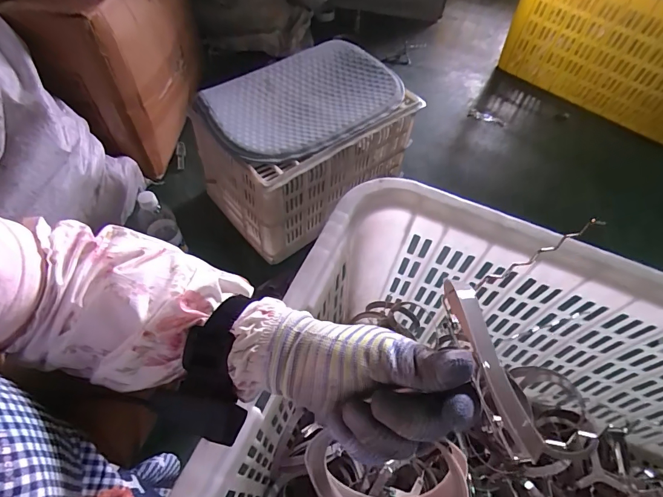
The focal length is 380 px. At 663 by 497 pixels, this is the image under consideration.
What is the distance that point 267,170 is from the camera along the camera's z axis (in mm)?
787

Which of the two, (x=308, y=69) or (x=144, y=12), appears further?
(x=308, y=69)

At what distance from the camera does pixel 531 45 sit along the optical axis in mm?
1493

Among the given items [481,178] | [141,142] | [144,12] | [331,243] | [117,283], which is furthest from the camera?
[481,178]

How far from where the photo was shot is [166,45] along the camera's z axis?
1.01 meters

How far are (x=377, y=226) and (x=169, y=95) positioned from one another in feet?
2.64

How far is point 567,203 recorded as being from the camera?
1.50 meters

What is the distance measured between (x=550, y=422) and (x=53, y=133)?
3.563 feet

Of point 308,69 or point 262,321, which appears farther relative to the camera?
point 308,69

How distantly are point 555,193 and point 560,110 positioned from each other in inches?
12.25

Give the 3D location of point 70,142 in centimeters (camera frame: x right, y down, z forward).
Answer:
(-49.5, -20.1, 72.4)

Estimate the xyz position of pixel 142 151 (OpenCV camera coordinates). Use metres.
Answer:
(-0.497, -0.255, 1.003)

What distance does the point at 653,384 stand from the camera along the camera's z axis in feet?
2.10

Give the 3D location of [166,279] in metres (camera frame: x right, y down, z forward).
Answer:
(-0.135, 0.025, 0.312)

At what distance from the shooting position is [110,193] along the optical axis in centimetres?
89.6

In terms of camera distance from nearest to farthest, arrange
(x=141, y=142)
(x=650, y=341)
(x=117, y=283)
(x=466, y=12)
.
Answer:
(x=117, y=283), (x=650, y=341), (x=141, y=142), (x=466, y=12)

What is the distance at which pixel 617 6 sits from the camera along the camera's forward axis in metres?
1.21

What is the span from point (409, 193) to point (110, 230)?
1.273 feet

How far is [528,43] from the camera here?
1490mm

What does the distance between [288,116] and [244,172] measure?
0.23 metres

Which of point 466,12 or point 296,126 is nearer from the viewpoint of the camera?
point 296,126

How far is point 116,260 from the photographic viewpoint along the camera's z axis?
30.7cm

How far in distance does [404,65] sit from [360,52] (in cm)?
69.0
